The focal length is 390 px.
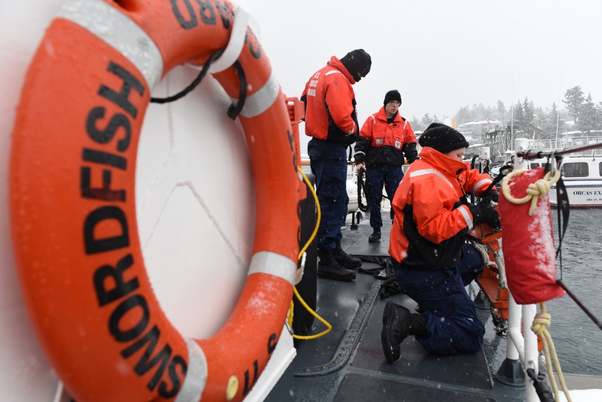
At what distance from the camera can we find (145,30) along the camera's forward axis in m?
0.89

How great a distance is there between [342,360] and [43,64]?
1.88m

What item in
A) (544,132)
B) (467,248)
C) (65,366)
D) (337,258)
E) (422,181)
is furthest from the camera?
(544,132)

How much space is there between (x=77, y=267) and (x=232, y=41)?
0.80m

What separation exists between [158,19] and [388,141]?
3570mm

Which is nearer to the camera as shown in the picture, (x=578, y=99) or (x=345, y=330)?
(x=345, y=330)

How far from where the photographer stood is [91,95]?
0.75m

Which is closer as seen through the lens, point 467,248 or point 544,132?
point 467,248

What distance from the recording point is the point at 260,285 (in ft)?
4.68

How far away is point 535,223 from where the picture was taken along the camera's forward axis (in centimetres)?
134

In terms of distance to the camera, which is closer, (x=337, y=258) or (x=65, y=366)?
(x=65, y=366)

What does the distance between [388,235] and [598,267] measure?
2.23 metres

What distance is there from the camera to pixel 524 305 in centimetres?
158

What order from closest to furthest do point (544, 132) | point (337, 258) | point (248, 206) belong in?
point (248, 206)
point (337, 258)
point (544, 132)

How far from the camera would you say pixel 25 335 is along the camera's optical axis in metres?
0.79

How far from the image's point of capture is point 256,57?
1.35 m

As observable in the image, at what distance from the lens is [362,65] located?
331cm

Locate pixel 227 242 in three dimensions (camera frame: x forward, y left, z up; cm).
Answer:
(149, 28, -16)

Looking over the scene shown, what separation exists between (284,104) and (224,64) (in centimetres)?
36

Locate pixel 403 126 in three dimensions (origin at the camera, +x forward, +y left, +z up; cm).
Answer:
(431, -113, 83)

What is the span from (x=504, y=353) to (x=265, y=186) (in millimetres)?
1638

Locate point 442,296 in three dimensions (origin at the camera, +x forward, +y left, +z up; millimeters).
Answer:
(2215, -806, -539)

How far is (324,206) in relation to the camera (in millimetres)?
3189
